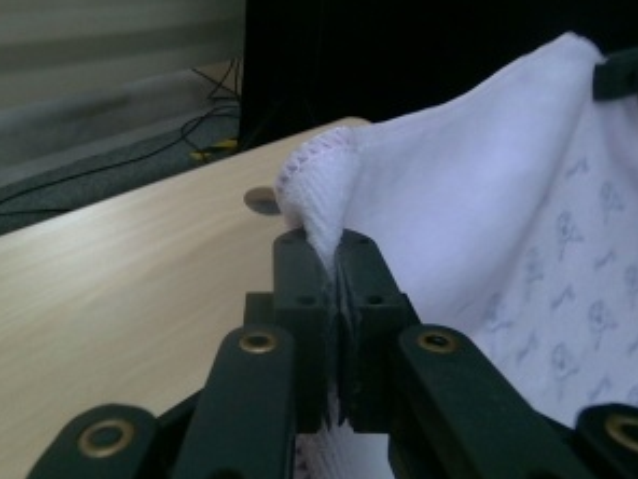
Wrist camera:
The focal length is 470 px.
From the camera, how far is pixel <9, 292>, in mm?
Pixel <9, 292> has a depth from the camera of 329mm.
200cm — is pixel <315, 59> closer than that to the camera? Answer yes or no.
Yes.
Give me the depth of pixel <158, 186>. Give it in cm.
Measured from the camera, pixel <158, 186> is 46.1cm away.
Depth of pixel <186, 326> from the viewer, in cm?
Pixel <186, 326> sits 34.1cm from the camera.
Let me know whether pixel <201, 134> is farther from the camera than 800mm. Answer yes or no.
Yes.
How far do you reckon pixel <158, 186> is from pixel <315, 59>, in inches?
The estimated distance from pixel <315, 59> to pixel <158, 186> is 37.9in.
